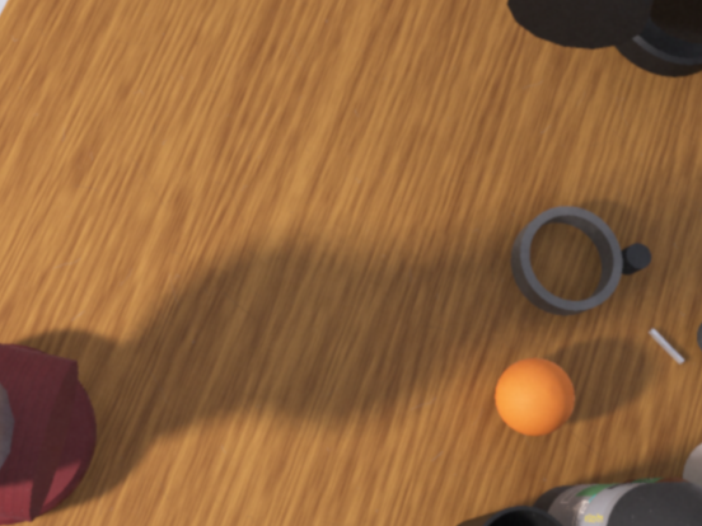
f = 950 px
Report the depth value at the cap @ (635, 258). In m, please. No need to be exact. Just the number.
0.82
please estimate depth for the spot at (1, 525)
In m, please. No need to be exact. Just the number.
0.68
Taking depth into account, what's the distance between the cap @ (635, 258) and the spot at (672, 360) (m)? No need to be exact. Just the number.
0.10
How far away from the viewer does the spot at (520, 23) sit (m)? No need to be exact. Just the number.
0.73
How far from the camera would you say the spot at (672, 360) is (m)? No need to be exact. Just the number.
0.83
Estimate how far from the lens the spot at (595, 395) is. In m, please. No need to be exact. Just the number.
0.81
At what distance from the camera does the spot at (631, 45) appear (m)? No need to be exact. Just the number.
0.87
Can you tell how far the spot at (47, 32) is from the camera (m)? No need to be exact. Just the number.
0.80
